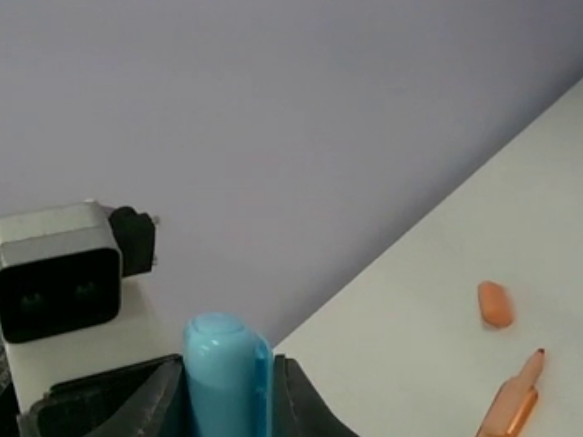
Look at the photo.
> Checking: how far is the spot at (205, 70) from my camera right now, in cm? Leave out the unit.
66.3
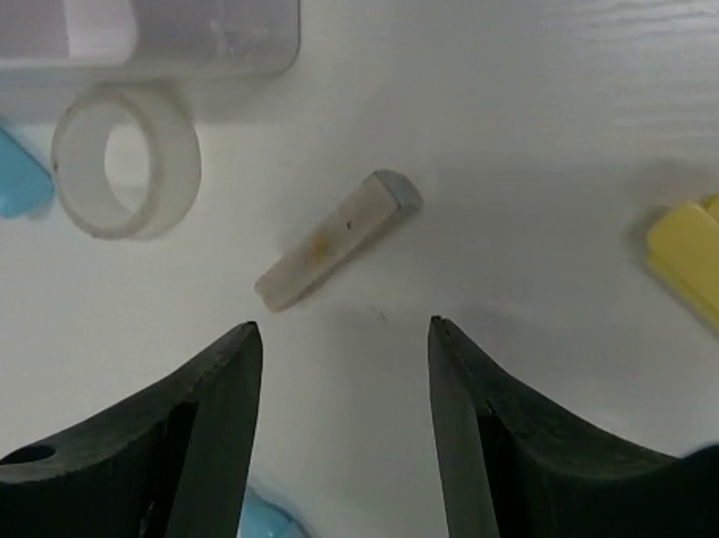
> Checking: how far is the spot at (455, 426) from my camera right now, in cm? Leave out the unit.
8.5
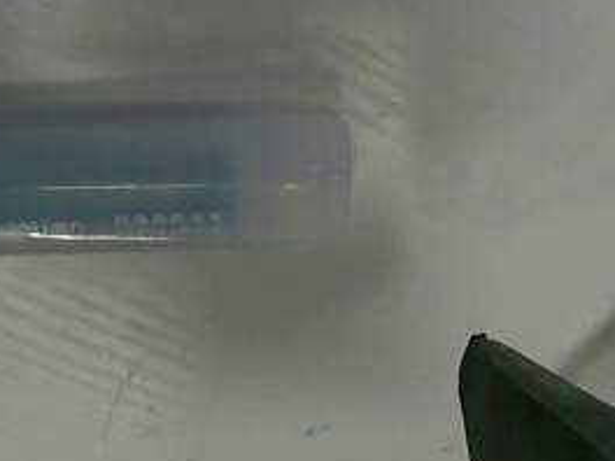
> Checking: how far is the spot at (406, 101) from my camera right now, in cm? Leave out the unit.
15.1
